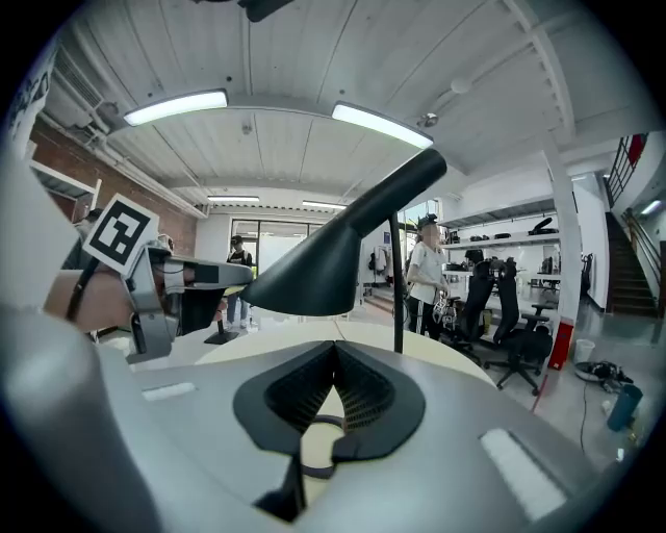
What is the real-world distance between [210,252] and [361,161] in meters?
3.856

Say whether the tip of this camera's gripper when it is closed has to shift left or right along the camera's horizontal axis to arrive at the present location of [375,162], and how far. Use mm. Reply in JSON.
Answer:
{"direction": "right", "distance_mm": 569}

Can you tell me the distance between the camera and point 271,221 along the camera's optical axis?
3.584m

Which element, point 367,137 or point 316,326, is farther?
point 367,137

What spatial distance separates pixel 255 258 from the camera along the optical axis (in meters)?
3.570

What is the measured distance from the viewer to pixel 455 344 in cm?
125.7

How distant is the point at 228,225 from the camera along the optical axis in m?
3.351

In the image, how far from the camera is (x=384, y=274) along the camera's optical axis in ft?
13.746

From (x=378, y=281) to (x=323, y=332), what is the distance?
12.199 ft

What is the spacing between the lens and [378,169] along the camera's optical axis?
83.62 inches

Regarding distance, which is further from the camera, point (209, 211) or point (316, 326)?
point (209, 211)

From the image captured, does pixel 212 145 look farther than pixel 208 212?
No

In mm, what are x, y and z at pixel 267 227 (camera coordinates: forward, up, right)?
(3578, 925, -1636)

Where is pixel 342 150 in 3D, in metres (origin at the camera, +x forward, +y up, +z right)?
(1.750, 1.475, 0.093)

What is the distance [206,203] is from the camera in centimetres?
303.8

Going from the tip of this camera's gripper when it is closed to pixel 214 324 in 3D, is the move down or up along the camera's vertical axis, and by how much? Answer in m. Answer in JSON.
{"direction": "down", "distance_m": 0.805}

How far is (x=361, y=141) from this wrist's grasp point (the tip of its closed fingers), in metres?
2.138

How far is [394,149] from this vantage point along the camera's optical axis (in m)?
1.652

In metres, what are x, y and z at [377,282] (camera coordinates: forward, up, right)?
(4.164, -0.462, 1.128)

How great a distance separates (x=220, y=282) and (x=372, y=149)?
2.234 metres

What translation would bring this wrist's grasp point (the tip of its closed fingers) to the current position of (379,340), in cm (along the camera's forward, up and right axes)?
(46.0, -24.0, 17.7)

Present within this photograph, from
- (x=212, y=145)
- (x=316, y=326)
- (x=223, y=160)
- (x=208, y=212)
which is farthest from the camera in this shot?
(x=208, y=212)

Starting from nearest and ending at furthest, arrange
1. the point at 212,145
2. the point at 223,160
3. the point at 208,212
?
the point at 212,145, the point at 223,160, the point at 208,212

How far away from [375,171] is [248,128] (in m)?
1.813

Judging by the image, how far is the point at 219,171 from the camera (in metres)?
1.963

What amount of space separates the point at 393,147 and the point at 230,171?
2.439 m

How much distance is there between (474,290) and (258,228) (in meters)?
4.050
